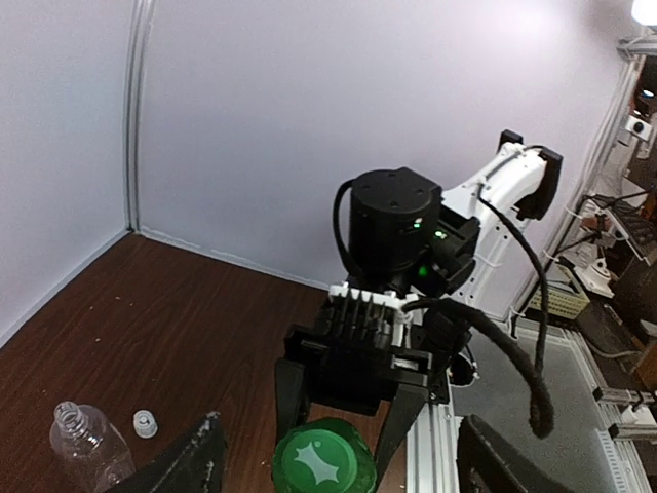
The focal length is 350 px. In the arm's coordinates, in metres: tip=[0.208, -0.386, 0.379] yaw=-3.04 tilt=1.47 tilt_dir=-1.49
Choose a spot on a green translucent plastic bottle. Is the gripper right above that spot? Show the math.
Green translucent plastic bottle: pixel (322, 456)
Spot straight below the gripper: (316, 489)
Error right in the picture ≈ 0.001 m
Error up in the picture ≈ 0.012 m
Picture right, in the arm's axes = (cos(yaw), sin(yaw)) = (cos(-3.04), sin(-3.04)) = (-0.995, -0.101)
Picture up, in the arm's axes = (-sin(yaw), cos(yaw)) = (0.101, -0.995)
Move = error right × picture right + error up × picture up = 0.001 × (-0.995, -0.101) + 0.012 × (0.101, -0.995) = (0.000, -0.012) m
Goal = tip + move = (0.208, -0.386) + (0.000, -0.012) = (0.208, -0.398) m
Distance to move = √(0.000² + (-0.012)²) = 0.012 m
Lined up (within 0.02 m)? 0.012 < 0.02, so yes
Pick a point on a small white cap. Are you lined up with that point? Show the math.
Small white cap: pixel (145, 423)
Spot straight below the gripper: (316, 489)
Error right in the picture ≈ -0.197 m
Error up in the picture ≈ 0.157 m
Picture right, in the arm's axes = (cos(yaw), sin(yaw)) = (cos(-3.04), sin(-3.04)) = (-0.995, -0.101)
Picture up, in the arm's axes = (-sin(yaw), cos(yaw)) = (0.101, -0.995)
Move = error right × picture right + error up × picture up = -0.197 × (-0.995, -0.101) + 0.157 × (0.101, -0.995) = (0.212, -0.136) m
Goal = tip + move = (0.208, -0.386) + (0.212, -0.136) = (0.420, -0.522) m
Distance to move = √(0.212² + (-0.136)²) = 0.252 m
Lined up (within 0.02 m)? 0.252 ≥ 0.02, so no
